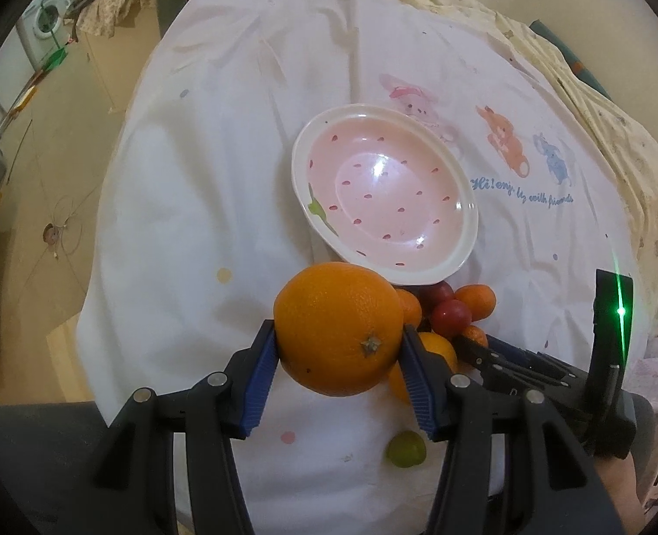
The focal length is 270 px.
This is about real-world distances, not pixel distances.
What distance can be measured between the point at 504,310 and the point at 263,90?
35.5 centimetres

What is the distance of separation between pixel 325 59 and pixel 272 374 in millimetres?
362

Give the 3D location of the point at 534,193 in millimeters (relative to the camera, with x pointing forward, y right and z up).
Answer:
(317, 322, 114)

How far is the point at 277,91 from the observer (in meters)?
0.240

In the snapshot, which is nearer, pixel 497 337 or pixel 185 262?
pixel 185 262

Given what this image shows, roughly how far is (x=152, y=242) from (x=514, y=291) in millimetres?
358

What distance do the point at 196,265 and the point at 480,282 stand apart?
10.50 inches

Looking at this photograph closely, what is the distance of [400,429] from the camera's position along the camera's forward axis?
0.184 meters

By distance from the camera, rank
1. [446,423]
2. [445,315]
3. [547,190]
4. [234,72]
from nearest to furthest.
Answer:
[446,423], [445,315], [234,72], [547,190]

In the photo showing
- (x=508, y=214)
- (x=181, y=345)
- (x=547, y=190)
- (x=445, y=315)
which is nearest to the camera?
(x=181, y=345)

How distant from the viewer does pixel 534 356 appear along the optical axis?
0.578ft

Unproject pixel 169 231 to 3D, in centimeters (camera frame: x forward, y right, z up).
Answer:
(17.4, -11.9, 2.6)

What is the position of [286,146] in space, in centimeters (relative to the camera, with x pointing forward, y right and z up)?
(22.9, -4.0, 11.2)

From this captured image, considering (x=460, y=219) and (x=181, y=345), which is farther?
(x=460, y=219)

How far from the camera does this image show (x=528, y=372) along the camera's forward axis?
5.27 inches

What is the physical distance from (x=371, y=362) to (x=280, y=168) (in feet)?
0.604

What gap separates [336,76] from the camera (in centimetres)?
27.3

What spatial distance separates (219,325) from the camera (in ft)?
0.557

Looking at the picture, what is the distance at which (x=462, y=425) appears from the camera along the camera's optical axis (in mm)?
54

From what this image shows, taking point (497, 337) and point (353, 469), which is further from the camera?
point (497, 337)

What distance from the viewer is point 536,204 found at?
0.313 m

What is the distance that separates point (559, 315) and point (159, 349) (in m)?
0.453

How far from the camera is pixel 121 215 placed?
0.566 feet
